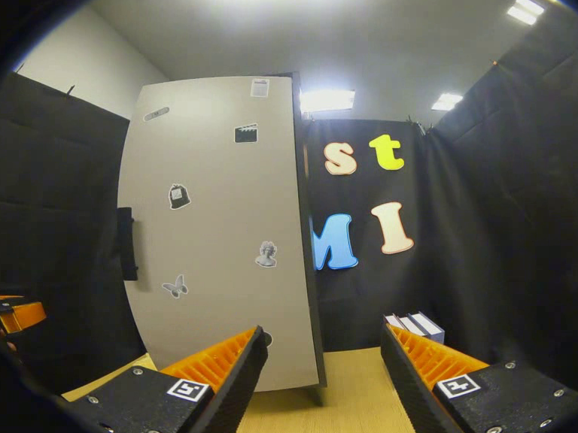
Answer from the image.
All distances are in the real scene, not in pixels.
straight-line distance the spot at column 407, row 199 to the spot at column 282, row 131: 37.5 inches
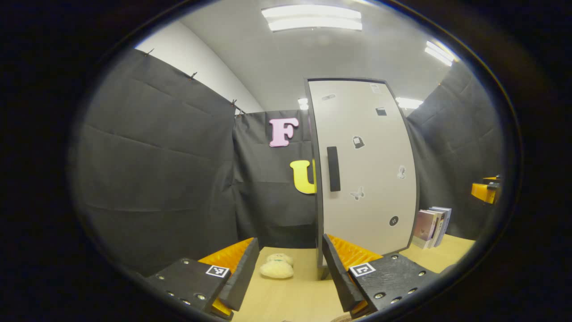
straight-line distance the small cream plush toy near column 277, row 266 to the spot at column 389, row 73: 132.0 inches
